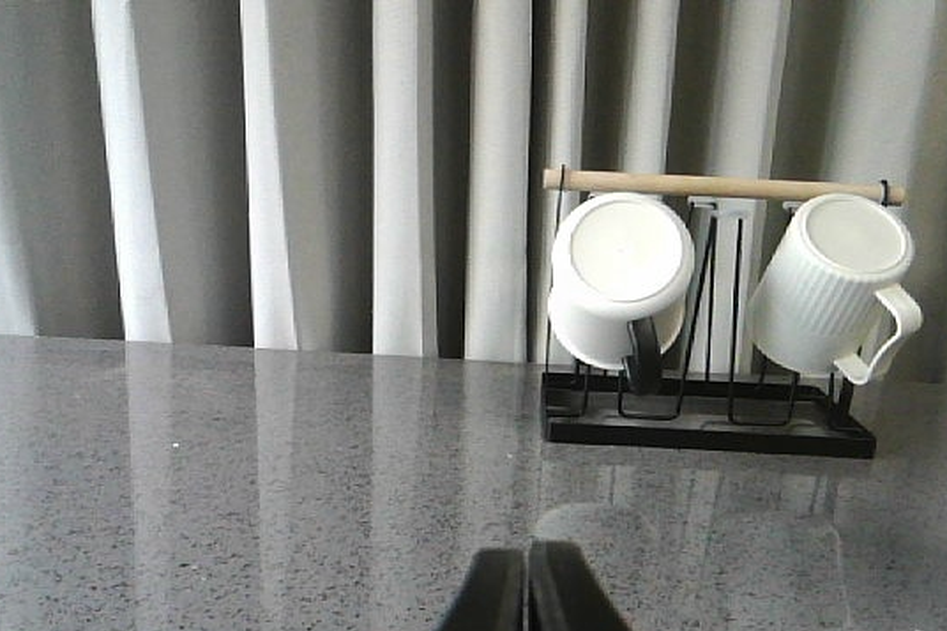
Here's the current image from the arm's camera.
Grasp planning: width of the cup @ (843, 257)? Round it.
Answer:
roughly 10cm
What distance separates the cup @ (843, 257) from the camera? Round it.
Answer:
53cm from the camera.
